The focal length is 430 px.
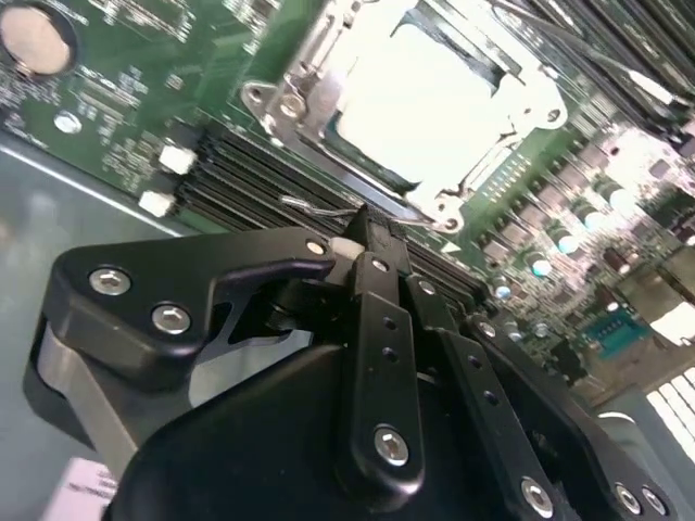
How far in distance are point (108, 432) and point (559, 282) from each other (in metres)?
0.201

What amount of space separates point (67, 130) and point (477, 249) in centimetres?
17.3

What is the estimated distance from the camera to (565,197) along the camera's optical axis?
18.0cm

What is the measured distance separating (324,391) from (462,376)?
30 mm

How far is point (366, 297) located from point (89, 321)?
2.22 inches

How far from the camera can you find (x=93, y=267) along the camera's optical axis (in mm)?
73

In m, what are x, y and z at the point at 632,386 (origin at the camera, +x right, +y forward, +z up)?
(0.139, 0.206, -0.063)

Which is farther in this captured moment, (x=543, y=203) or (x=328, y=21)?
(x=543, y=203)

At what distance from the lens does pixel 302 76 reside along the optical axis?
0.480 ft

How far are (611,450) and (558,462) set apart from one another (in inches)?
0.44

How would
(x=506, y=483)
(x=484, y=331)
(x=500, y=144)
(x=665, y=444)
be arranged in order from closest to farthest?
(x=506, y=483)
(x=484, y=331)
(x=500, y=144)
(x=665, y=444)

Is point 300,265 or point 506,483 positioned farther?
point 300,265

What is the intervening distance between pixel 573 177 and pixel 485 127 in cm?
4.5

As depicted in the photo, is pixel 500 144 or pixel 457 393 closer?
pixel 457 393

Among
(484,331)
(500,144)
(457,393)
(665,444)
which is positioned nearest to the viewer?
(457,393)

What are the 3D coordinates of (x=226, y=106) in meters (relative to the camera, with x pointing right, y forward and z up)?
(-0.044, 0.157, 0.055)

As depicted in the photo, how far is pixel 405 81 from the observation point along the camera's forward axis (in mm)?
146

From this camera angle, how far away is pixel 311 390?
7.8 centimetres

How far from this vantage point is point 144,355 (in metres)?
0.066

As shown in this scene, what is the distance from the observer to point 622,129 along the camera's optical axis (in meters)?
0.166

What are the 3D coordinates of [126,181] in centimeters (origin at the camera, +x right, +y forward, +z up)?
(-8.9, 17.3, 3.1)

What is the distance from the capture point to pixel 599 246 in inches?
7.73

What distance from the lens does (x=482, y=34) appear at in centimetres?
14.3
